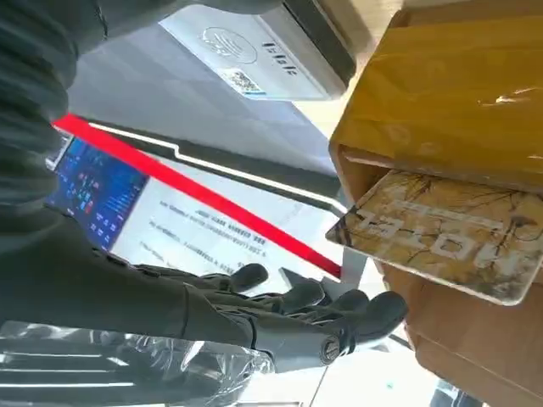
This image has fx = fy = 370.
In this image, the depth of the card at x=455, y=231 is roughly 0.091 m.
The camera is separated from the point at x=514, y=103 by 0.101 m.
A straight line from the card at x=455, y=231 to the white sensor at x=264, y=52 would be 0.128 m long.
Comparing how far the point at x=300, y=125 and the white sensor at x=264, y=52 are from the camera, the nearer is the white sensor at x=264, y=52.
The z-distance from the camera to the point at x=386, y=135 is 0.127 m.
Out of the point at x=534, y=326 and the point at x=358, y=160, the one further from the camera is the point at x=534, y=326.
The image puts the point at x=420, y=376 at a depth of 2.996 m.
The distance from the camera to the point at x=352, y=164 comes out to 0.145 m.
